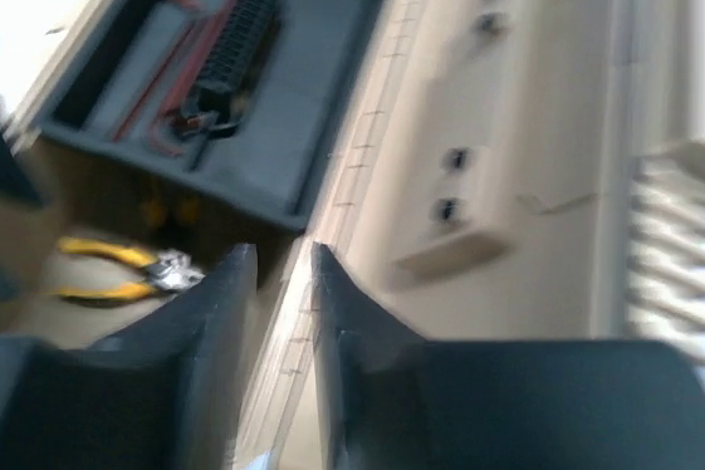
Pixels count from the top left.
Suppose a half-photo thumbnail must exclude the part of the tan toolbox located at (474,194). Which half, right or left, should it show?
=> left
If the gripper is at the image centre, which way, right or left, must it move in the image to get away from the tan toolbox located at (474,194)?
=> left
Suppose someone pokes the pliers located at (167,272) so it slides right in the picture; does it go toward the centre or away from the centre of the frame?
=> toward the centre
